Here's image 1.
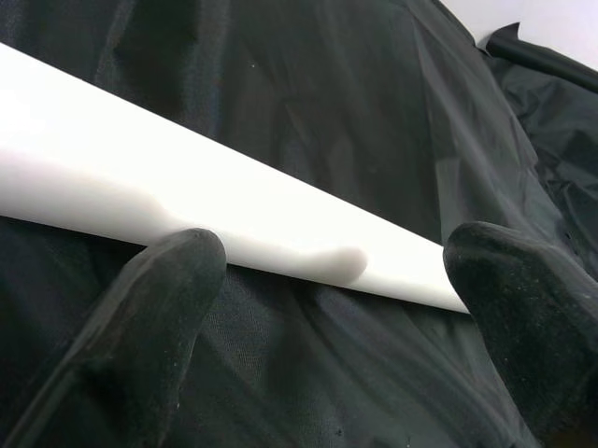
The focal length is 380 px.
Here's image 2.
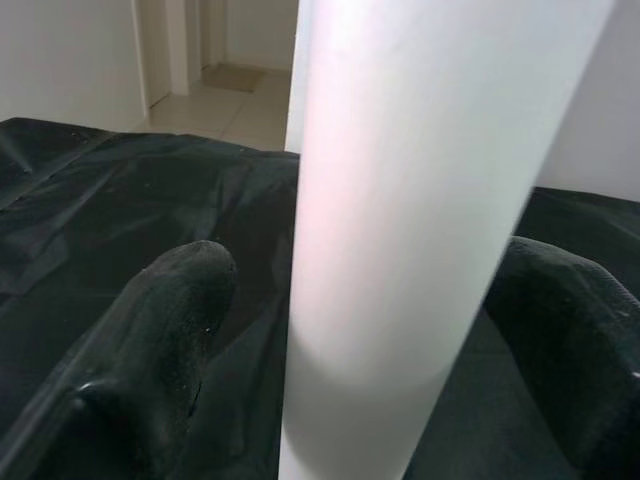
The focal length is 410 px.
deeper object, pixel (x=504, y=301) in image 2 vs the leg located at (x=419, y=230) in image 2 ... Pixel (x=504, y=301) in image 2.
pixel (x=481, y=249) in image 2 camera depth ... 6.3 centimetres.
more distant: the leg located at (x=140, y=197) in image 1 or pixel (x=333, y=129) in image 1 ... Pixel (x=333, y=129) in image 1.
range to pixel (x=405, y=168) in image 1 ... 26.6 centimetres.
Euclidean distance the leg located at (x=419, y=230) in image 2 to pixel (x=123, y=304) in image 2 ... 4.8 centimetres.
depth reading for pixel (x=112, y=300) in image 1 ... 6.4 centimetres.
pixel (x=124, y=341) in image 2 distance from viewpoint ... 5.9 centimetres.
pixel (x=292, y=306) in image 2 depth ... 8.0 centimetres.
